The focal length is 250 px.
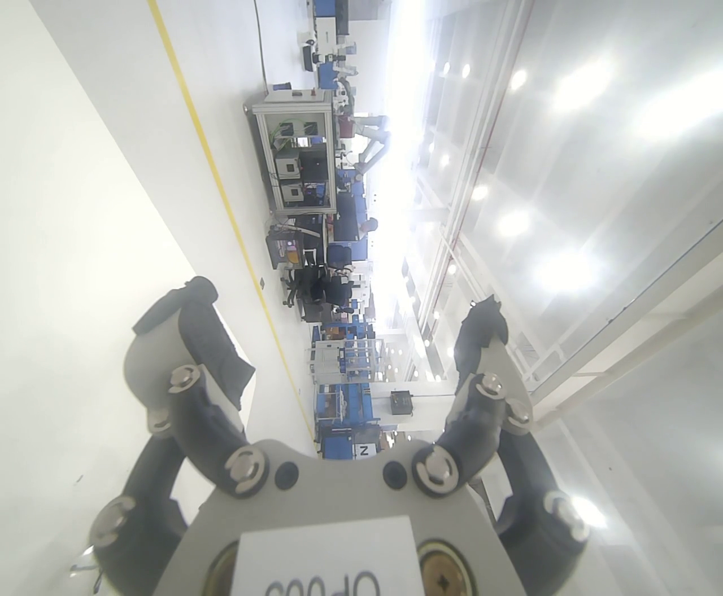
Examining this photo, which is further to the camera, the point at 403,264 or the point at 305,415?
the point at 403,264

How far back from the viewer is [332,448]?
18.668ft

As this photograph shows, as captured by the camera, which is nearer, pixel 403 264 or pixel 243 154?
pixel 243 154

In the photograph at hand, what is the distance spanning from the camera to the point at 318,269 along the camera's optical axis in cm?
434.8

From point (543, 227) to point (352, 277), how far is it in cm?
317.2

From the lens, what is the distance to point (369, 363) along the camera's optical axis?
6027mm

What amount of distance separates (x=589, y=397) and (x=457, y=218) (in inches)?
148.49

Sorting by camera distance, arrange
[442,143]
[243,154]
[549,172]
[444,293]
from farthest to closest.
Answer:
[444,293], [442,143], [549,172], [243,154]

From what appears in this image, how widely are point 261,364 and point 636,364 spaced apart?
452.2cm

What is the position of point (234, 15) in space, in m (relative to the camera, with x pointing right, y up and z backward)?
(-1.119, 2.783, -2.494)

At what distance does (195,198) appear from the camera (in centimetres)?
176.3

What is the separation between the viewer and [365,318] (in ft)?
20.70

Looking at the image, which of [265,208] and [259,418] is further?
[265,208]

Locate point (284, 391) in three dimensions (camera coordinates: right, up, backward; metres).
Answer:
(-0.923, -1.400, -3.702)

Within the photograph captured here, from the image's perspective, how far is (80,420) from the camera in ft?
1.04

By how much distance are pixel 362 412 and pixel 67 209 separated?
6181 mm

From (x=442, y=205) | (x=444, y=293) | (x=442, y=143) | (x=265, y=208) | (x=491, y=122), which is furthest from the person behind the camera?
(x=444, y=293)

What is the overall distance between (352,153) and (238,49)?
1639 millimetres

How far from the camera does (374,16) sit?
402.3 cm

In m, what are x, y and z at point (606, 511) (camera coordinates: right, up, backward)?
(3.534, -2.936, -3.429)

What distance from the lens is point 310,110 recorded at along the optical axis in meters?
2.75

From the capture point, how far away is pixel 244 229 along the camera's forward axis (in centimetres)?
254.0

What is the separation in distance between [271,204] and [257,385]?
2.32 m
